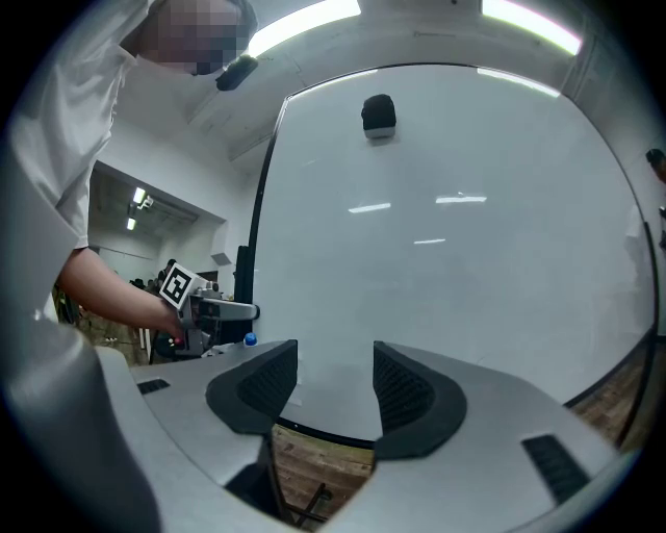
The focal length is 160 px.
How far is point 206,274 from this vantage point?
2.504 metres

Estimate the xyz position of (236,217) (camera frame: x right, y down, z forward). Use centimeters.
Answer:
(-158.5, -77.3, 225.6)

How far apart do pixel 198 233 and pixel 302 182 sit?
13.312ft

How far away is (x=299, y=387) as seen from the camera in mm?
202

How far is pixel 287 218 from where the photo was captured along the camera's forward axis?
0.260 meters

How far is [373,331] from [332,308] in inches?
2.36

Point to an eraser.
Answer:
[378,115]

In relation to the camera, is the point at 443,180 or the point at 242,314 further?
the point at 242,314

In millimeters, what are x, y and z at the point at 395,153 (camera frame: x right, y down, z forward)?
(98, -178, 213)

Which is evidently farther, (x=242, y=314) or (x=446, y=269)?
(x=242, y=314)

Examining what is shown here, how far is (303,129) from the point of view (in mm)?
301

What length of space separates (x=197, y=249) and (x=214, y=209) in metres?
1.534

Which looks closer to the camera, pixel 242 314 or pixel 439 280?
pixel 439 280

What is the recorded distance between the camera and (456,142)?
0.180m

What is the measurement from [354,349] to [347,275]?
9.6 centimetres

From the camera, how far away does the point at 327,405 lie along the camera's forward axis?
0.182 metres

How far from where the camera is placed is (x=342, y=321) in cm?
19.8

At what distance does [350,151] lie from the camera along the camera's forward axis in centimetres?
24.2
